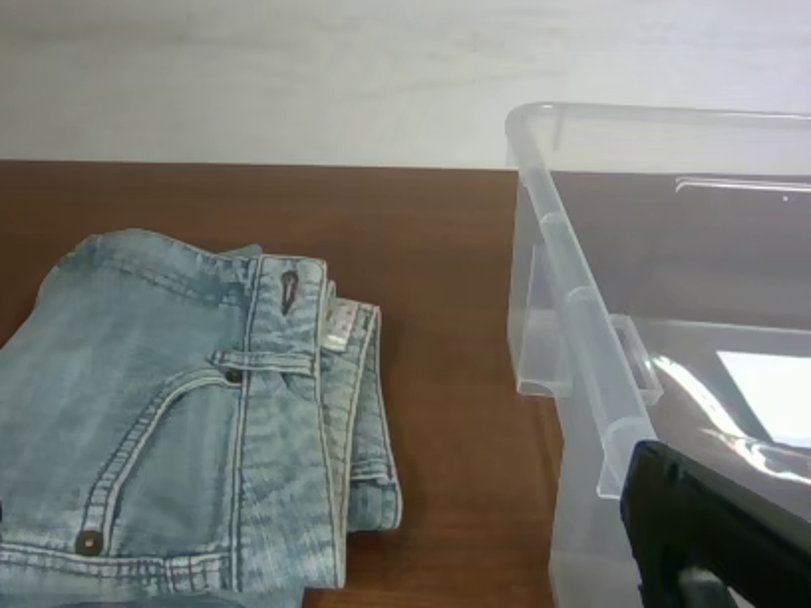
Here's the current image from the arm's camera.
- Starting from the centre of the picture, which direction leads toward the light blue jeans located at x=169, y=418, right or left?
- left
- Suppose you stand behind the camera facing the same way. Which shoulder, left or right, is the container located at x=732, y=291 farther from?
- left
